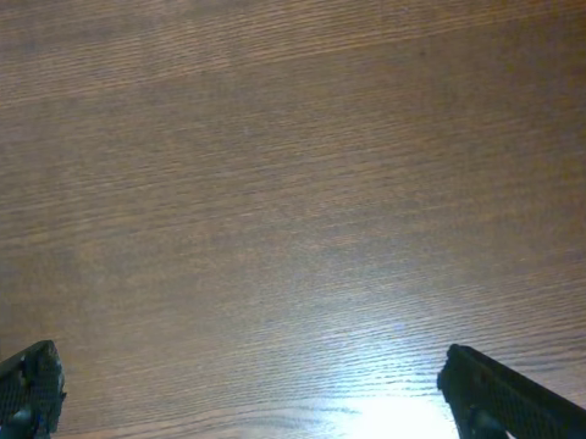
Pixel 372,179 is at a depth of 30.4 centimeters.
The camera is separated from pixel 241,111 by 28.7 centimeters.
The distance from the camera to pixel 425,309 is 31.4 centimeters.
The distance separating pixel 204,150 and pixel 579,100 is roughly 28.9 centimeters.
